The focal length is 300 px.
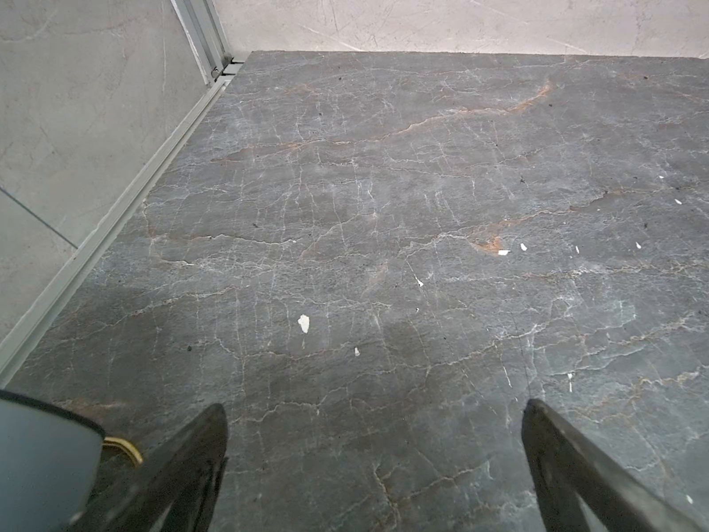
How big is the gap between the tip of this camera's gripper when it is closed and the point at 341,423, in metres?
0.054

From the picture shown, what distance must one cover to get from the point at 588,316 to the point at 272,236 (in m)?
0.198

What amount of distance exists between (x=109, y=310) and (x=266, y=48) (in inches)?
14.20

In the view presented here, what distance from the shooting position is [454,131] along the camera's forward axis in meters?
0.256

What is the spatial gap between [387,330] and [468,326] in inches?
1.77

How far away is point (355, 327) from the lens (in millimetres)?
168

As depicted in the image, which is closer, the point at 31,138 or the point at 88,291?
the point at 88,291

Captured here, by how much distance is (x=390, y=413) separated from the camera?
14.4 centimetres

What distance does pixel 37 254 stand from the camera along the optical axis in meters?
0.252

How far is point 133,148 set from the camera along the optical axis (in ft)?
1.065

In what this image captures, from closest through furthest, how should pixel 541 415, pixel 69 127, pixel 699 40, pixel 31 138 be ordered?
pixel 541 415 → pixel 31 138 → pixel 69 127 → pixel 699 40

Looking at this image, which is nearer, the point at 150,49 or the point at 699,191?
the point at 699,191

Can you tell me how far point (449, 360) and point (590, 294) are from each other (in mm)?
93

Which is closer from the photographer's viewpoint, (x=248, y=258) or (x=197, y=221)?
(x=248, y=258)

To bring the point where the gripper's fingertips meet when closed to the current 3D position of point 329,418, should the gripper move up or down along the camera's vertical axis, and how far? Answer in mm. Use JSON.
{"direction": "down", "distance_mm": 21}

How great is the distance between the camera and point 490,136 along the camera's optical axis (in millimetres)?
247

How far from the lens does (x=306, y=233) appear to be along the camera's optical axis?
208mm

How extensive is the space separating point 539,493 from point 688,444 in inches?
3.97

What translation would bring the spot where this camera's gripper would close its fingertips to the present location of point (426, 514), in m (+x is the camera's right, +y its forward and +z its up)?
(0.023, 0.026, -0.047)

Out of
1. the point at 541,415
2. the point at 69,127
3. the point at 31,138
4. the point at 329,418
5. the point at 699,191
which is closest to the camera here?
the point at 541,415

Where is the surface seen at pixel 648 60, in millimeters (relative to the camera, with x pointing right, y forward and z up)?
(326, 297, 213)

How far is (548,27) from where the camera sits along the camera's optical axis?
12.85 inches

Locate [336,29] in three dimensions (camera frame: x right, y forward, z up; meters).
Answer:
(-0.020, 0.365, 0.278)

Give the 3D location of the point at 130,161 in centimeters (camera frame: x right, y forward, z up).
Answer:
(-22.9, 32.2, 10.1)

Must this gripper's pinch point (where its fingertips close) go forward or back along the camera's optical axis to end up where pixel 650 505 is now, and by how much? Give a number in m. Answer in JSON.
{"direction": "back", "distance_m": 0.041}

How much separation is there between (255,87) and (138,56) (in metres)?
0.119

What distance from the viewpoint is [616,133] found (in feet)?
0.775
